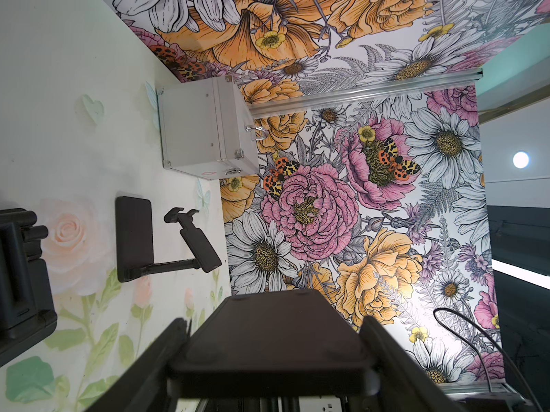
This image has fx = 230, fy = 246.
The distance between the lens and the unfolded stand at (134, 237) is 13.9 in.
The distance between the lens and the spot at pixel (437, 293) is 34.1 in.
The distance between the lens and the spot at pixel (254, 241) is 35.2 in.
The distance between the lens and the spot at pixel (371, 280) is 34.5 in.
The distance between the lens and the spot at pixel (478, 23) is 21.7 in.
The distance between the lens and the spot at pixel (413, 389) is 2.6 in.
